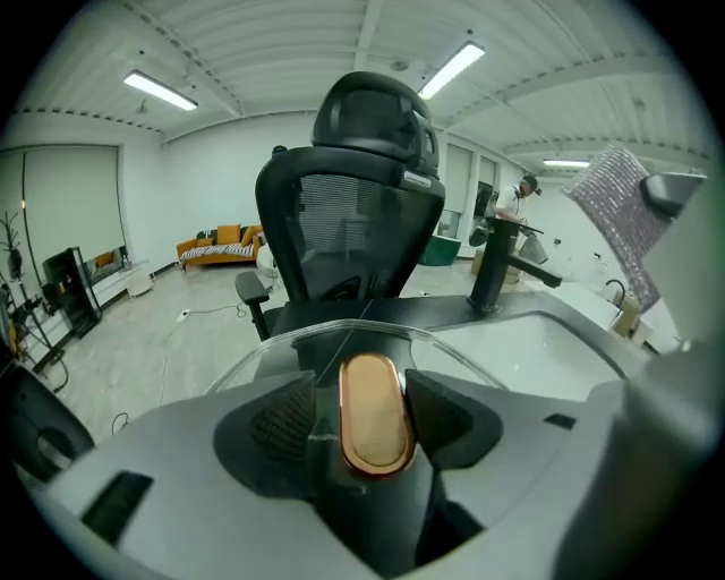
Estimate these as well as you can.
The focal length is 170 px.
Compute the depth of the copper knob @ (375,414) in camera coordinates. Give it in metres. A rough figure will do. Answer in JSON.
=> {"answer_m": 0.07}
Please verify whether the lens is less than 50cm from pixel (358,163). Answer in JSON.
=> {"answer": true}
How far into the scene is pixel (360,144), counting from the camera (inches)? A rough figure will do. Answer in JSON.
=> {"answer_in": 9}
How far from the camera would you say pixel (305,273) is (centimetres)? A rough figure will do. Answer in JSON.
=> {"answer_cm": 31}
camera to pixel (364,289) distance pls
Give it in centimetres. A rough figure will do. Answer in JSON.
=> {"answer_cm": 50}
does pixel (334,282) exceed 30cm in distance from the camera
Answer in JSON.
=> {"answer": true}
